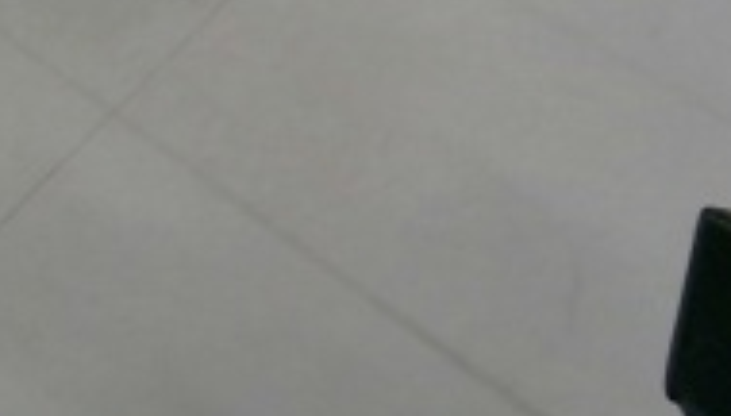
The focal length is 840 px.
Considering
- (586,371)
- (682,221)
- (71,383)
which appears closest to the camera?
(71,383)

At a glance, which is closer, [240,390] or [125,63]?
[240,390]

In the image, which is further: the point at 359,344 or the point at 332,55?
the point at 332,55

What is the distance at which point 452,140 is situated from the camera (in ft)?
0.683

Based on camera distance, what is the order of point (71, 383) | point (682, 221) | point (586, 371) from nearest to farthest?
point (71, 383) → point (586, 371) → point (682, 221)

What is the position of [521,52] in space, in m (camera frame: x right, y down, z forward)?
(0.038, -0.040, 0.223)

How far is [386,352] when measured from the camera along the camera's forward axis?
0.182 m

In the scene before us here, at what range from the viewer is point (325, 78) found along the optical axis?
0.210 meters

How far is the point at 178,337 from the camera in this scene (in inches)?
6.89

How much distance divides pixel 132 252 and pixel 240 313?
0.028 m

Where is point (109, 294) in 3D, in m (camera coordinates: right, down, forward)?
(-0.056, 0.019, 0.176)

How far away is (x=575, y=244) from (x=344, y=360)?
60 mm

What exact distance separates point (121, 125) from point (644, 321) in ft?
0.408

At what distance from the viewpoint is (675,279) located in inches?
7.91

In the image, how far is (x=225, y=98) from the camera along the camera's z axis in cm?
20.3

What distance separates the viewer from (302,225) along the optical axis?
191 mm

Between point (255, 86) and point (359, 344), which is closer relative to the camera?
point (359, 344)

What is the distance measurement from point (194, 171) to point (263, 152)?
17 millimetres

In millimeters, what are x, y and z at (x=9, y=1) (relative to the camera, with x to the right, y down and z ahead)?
(-93, -54, 205)

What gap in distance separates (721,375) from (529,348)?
0.089 meters

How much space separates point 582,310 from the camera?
0.194 metres

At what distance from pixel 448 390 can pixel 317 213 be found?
0.155ft

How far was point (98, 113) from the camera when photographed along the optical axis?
195 millimetres
